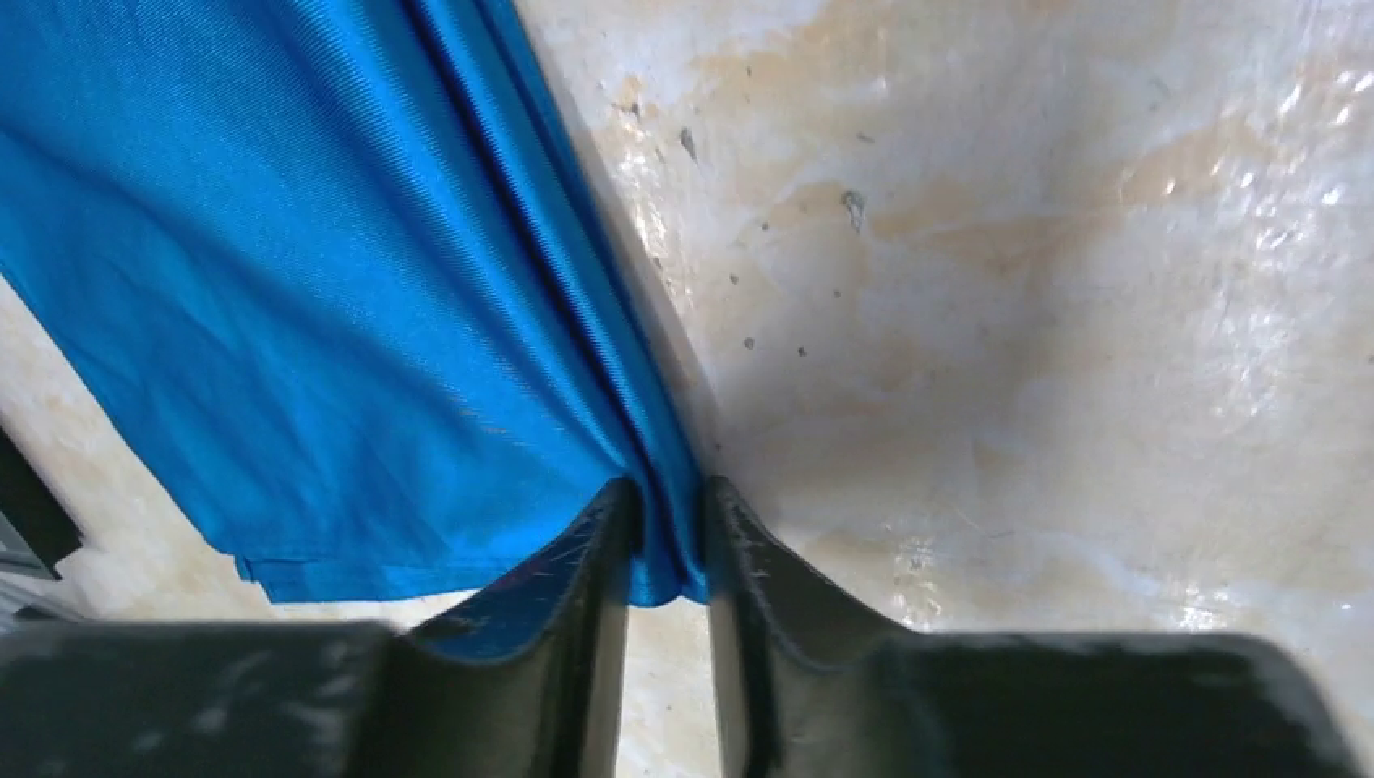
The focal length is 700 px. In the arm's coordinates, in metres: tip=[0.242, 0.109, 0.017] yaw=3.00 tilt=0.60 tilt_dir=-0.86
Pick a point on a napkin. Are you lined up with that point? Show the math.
Napkin: pixel (324, 292)
Where the gripper would land if lowered straight down: (668, 490)
Error right in the picture ≈ -0.093 m
Error up in the picture ≈ 0.029 m
Picture right, in the arm's axes = (cos(yaw), sin(yaw)) = (cos(3.00), sin(3.00)) = (-0.990, 0.141)
Picture up, in the arm's axes = (-sin(yaw), cos(yaw)) = (-0.141, -0.990)
Move = error right × picture right + error up × picture up = -0.093 × (-0.990, 0.141) + 0.029 × (-0.141, -0.990) = (0.088, -0.042) m
Goal = tip + move = (0.242, 0.109) + (0.088, -0.042) = (0.330, 0.067) m
Length of the move = √(0.088² + (-0.042)²) = 0.098 m
Lined up (within 0.02 m)? 0.098 ≥ 0.02, so no
